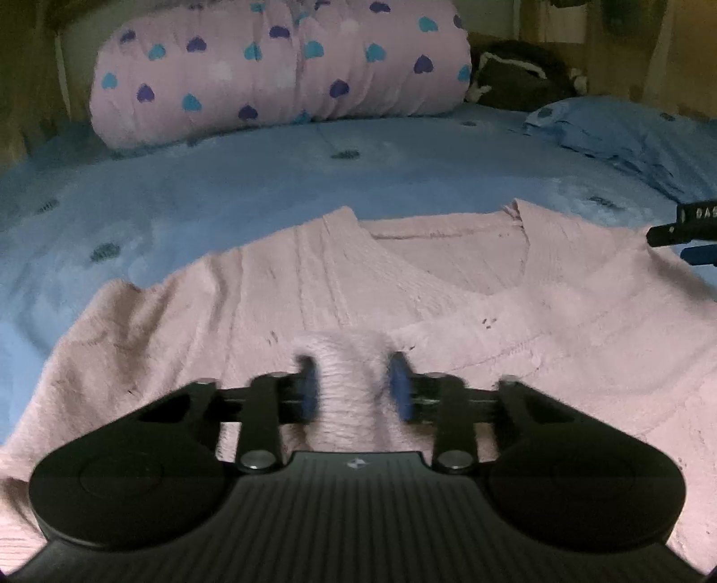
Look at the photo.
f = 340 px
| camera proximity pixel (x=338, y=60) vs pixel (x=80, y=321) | Pixel (x=80, y=321). |
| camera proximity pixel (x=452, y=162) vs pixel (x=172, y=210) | Pixel (x=172, y=210). |
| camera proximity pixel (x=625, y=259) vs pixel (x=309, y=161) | Pixel (x=625, y=259). |
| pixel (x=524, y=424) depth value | 69 millimeters. |
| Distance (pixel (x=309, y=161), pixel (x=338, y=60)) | 263 millimeters. |
